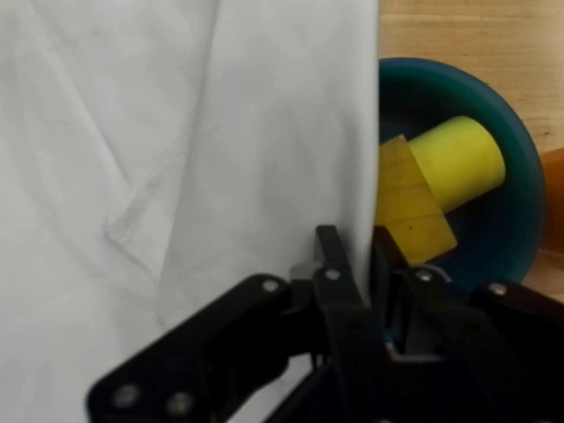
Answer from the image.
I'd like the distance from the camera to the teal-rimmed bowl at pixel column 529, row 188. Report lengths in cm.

Roughly 19.3 cm.

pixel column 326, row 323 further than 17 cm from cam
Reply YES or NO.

NO.

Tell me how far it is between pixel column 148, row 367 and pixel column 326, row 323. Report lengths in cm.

Roughly 3.9 cm.

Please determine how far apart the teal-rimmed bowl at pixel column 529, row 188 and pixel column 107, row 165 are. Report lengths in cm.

Roughly 20.7 cm.

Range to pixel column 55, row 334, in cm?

Roughly 22.9 cm.

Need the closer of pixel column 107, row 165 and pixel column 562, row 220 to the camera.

Pixel column 562, row 220.

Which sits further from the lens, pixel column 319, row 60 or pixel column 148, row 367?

Pixel column 319, row 60.

